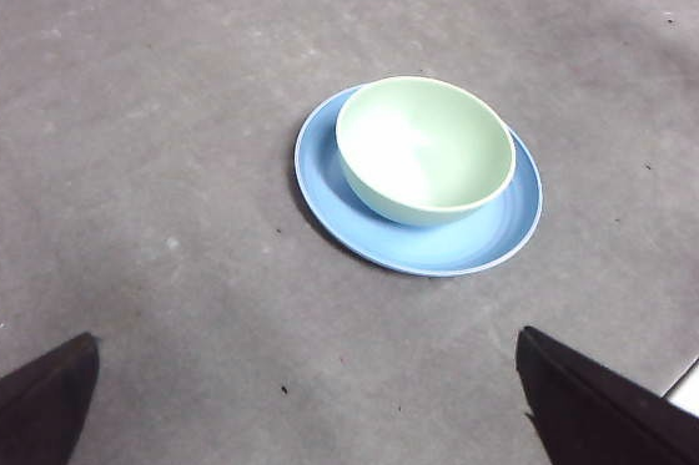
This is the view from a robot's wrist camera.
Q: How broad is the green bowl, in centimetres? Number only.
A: 13.3
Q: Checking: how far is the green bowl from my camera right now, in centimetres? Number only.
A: 49.2
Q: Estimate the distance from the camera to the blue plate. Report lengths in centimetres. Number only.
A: 43.6
